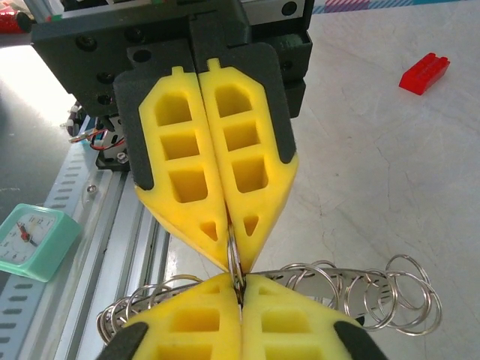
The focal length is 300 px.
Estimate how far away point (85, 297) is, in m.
0.262
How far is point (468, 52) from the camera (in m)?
0.429
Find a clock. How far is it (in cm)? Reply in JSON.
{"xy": [37, 235], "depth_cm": 26.9}
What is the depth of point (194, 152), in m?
0.094
